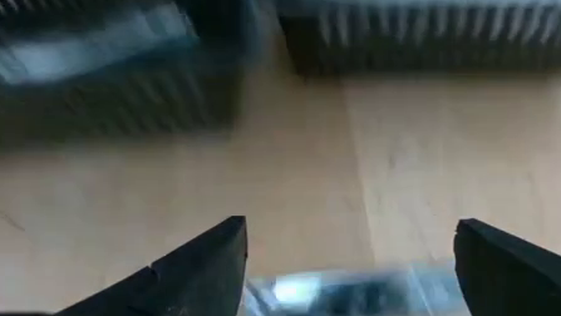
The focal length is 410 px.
the silvery packet located at (345,297) distance from lens: 0.133 metres
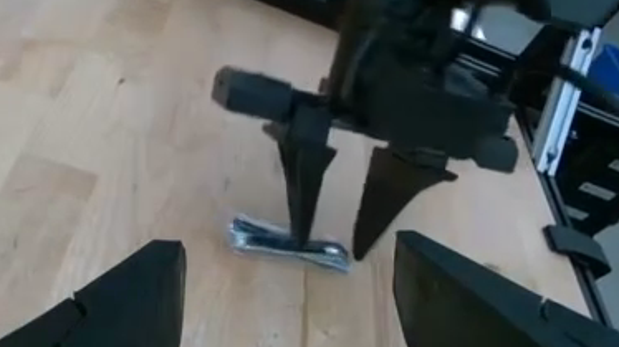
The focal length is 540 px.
the spot at pixel (124,161) distance from lens: 0.333 metres
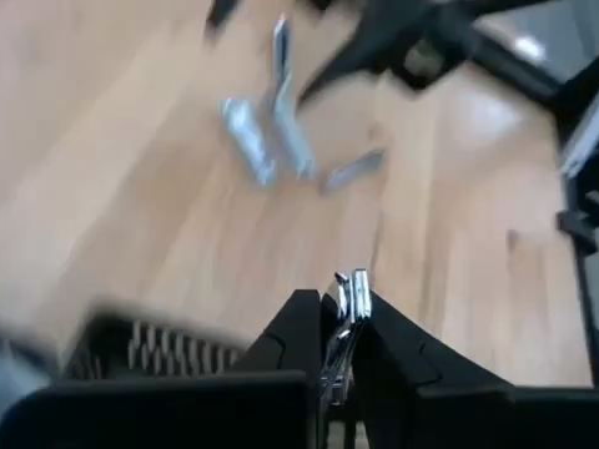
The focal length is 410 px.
the spot at pixel (185,324) distance from lens: 0.240 metres
